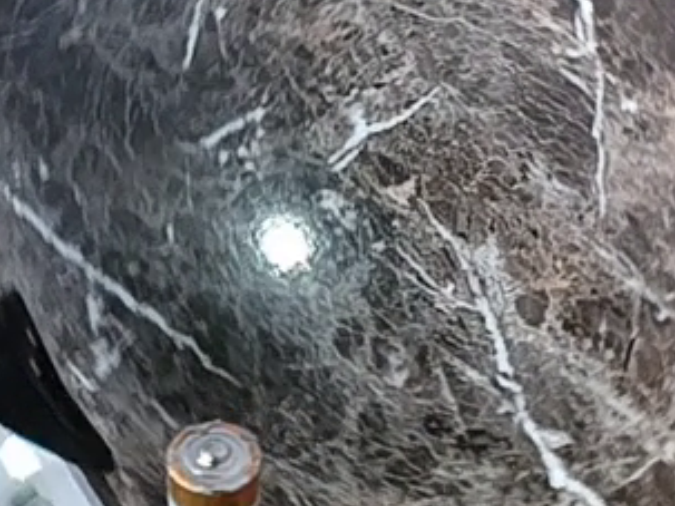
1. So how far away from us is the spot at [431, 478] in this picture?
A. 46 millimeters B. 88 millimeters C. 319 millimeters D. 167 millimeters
C
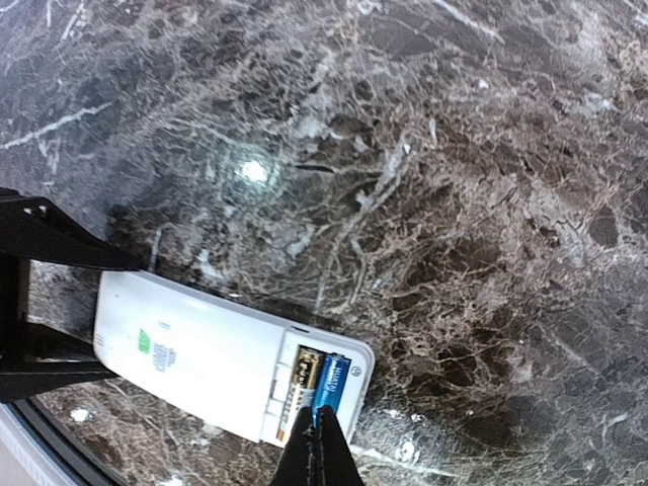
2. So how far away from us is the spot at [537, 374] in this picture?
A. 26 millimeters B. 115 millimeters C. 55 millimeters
B
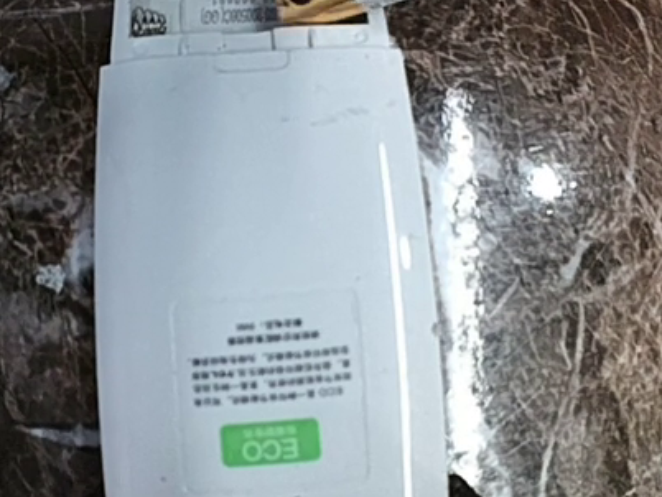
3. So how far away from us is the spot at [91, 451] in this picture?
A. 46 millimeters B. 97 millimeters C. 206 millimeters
B
